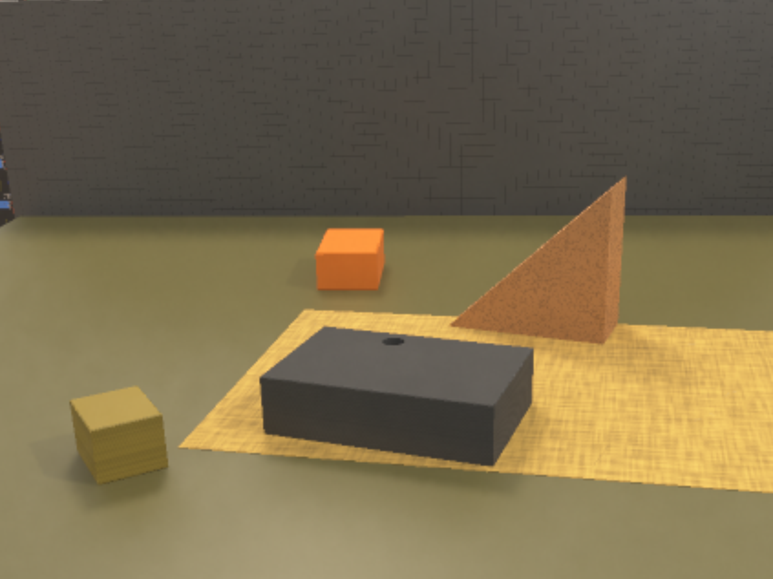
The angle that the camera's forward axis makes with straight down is 72 deg.
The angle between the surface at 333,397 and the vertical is 0 deg.
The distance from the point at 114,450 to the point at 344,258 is 33.4 cm.
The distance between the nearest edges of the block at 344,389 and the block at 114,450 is 5.9 cm.
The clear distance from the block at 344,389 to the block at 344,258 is 18.3 cm.
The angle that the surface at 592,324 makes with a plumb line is 0 deg.
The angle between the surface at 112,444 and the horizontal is 90 deg.
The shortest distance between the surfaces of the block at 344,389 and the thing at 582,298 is 11.0 cm.
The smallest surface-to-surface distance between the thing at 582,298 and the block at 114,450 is 25.1 cm.
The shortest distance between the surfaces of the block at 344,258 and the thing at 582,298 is 8.5 cm.
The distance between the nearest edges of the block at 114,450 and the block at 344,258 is 27.7 cm.
